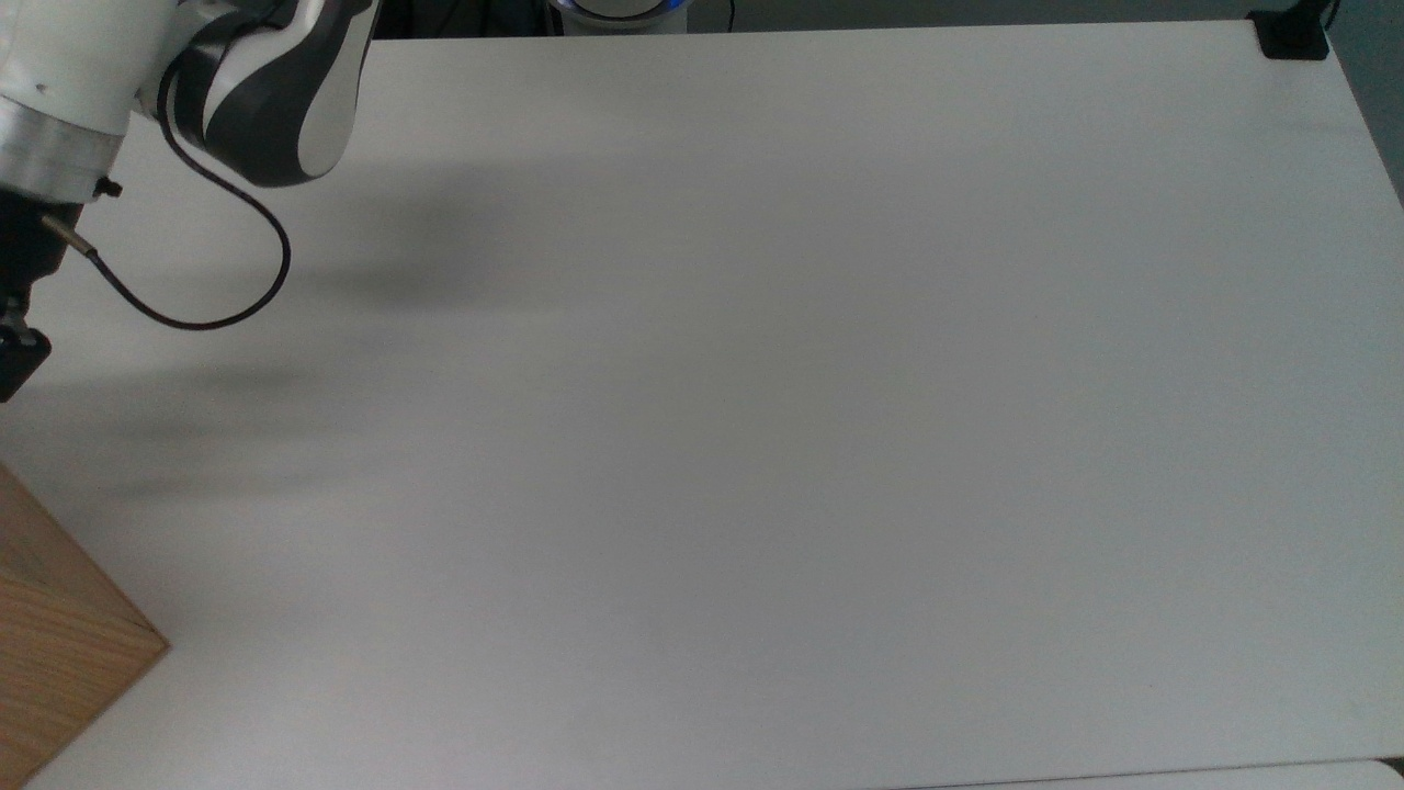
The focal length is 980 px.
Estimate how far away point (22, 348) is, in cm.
57.8
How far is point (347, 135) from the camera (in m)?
0.668
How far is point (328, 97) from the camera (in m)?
0.635
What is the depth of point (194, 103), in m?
0.619
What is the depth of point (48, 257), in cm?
59.5
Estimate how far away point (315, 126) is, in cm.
63.2
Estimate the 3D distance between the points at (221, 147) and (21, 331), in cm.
16.3
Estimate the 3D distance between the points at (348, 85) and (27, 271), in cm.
22.4
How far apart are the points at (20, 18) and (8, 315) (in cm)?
17.2
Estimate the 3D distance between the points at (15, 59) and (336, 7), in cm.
18.0
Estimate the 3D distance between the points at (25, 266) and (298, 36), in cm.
21.4
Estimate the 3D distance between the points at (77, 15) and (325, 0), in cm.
14.1
